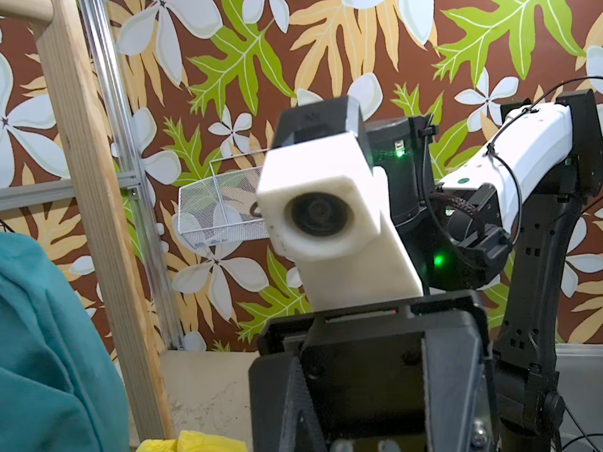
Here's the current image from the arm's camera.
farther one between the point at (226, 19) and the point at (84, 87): point at (226, 19)
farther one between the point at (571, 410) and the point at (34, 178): point at (34, 178)
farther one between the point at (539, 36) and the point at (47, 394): point at (539, 36)
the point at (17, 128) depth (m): 0.74
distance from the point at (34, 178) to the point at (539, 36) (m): 0.89
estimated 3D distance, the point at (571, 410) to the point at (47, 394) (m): 0.65
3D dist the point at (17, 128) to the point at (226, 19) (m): 0.40
